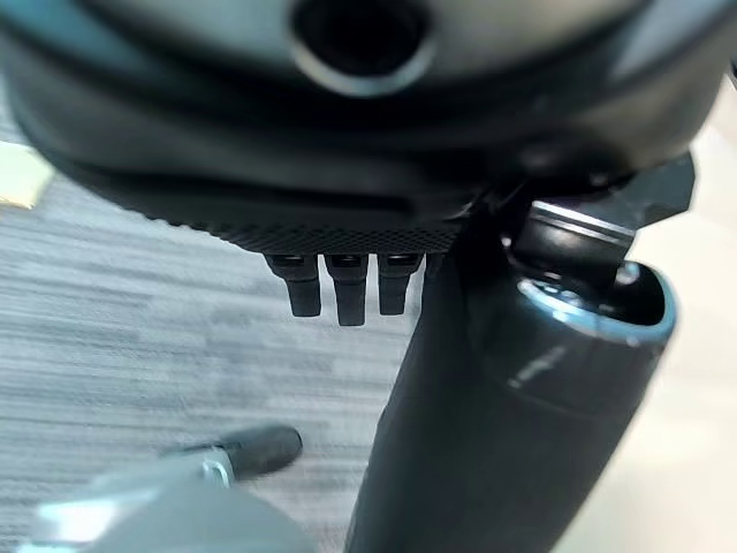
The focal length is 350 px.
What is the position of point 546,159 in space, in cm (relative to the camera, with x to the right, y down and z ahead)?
(2.6, -2.1, 5.5)

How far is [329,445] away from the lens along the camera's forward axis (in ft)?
1.766

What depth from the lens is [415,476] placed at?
0.078m

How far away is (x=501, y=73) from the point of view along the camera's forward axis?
47mm

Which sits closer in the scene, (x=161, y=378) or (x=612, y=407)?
(x=612, y=407)

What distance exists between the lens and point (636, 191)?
0.061 meters

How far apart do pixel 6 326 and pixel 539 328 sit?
2.630 feet

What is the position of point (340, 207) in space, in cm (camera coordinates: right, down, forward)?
(-0.9, -1.6, 6.7)

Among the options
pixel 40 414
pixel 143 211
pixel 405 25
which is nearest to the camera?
pixel 405 25

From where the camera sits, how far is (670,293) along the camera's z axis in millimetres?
65

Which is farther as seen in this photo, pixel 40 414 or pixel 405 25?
pixel 40 414

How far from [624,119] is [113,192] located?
0.083 m

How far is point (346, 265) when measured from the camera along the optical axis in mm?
128

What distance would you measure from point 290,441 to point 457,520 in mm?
513

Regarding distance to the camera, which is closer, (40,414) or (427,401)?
(427,401)

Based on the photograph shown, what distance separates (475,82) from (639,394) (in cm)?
6.0

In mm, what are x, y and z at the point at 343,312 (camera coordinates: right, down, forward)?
(-20, 11, 168)

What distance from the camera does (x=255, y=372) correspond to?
0.564m

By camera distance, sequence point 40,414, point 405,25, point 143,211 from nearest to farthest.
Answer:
point 405,25 → point 143,211 → point 40,414

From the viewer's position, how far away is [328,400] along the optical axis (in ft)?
1.796

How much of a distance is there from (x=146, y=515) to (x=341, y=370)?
384mm

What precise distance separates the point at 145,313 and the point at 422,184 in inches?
26.96

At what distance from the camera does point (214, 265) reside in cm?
65.2
